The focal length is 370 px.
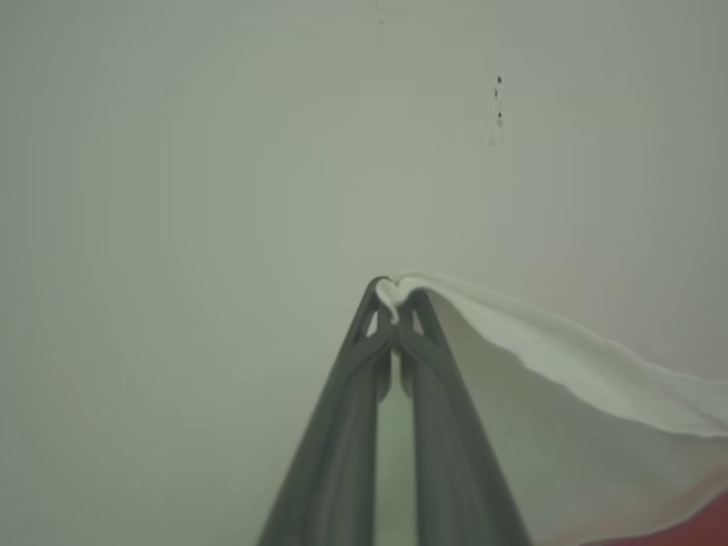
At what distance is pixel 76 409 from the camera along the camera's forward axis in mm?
256

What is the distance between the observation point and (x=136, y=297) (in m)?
0.26

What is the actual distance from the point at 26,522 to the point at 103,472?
6.3 centimetres

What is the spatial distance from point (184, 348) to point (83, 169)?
8.45 inches

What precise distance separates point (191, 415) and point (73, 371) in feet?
0.26

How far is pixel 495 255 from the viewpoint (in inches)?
10.52

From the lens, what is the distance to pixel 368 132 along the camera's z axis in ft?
1.21

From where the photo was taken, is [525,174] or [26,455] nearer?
[26,455]

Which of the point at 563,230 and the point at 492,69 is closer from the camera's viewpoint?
the point at 563,230

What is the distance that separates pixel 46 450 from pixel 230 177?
0.24 meters

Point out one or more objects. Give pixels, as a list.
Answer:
- shirt [607,378]

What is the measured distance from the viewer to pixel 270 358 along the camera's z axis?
0.25m

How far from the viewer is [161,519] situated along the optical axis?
0.25 metres

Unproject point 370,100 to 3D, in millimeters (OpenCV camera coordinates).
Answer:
(7, -176, 371)

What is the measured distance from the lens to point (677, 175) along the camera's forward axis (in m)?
0.37

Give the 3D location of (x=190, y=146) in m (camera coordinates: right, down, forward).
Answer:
(-0.160, -0.119, 0.361)

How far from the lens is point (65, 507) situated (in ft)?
0.83
